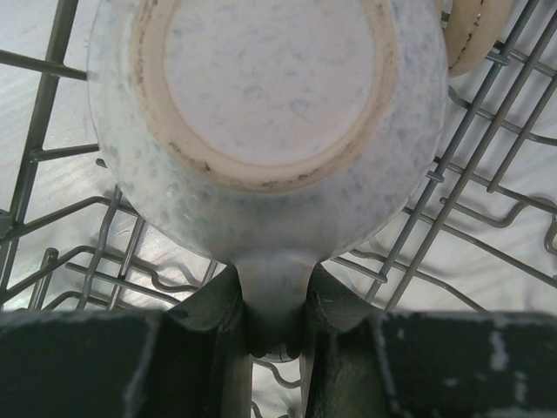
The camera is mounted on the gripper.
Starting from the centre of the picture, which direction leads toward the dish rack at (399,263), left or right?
Right
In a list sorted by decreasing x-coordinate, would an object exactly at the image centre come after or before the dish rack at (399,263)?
After
